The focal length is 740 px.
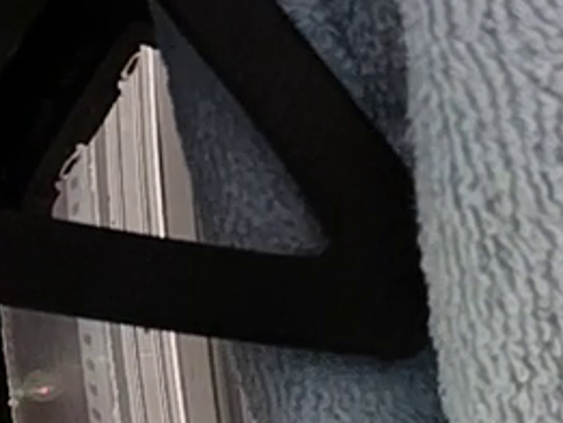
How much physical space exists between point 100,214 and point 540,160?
228mm

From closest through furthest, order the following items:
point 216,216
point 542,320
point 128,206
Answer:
point 542,320
point 216,216
point 128,206

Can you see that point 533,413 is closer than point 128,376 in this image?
Yes

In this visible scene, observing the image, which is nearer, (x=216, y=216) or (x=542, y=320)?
(x=542, y=320)

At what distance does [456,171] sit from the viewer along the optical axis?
0.213ft

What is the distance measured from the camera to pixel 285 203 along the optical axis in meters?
0.079

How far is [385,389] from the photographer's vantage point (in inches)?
3.33

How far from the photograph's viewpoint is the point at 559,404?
63 millimetres

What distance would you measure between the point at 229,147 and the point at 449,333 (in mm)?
31

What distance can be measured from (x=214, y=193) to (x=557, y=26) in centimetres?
4.2

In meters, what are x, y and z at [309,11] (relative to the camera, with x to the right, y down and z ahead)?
(0.003, -0.023, 0.083)

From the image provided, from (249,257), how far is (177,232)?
0.451 ft

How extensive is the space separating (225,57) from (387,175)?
21 mm

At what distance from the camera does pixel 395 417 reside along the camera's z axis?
3.31 inches

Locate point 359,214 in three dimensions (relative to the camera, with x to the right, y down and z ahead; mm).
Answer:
(8, 0, 78)

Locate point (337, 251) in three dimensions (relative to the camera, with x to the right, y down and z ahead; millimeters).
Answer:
(6, 4, 77)

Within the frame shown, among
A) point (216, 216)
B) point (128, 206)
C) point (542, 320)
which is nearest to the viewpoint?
point (542, 320)

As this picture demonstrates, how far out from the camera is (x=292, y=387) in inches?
3.41

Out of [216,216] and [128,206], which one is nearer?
[216,216]

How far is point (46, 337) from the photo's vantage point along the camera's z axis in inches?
16.42

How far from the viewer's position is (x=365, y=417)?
0.276 ft

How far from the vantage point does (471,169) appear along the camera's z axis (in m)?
0.064
